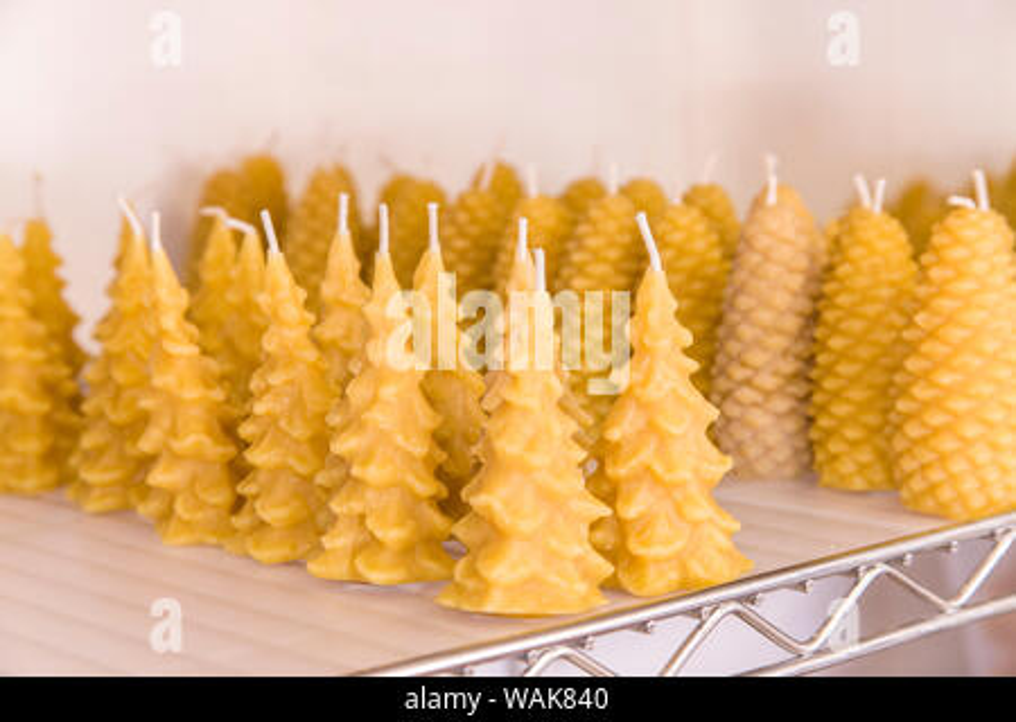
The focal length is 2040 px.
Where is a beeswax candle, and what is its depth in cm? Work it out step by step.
Location: (667, 459)
Edge pixels: (644, 219), (676, 590)
Size in pixels = sqrt((676 - 644)**2 + (590 - 219)**2) = 372 px
True size ~ 12.2 cm
Depth = focal length * true size / size in pixels = 2040 * 12.2 / 372 = 66.9 cm
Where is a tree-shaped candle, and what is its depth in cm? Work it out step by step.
Location: (384, 459)
Edge pixels: (384, 206), (384, 580)
Size in pixels = 580 - 206 = 374 px
True size ~ 12.4 cm
Depth = focal length * true size / size in pixels = 2040 * 12.4 / 374 = 67.6 cm
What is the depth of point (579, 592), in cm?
64.0
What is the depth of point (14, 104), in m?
0.87
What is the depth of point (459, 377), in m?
0.70
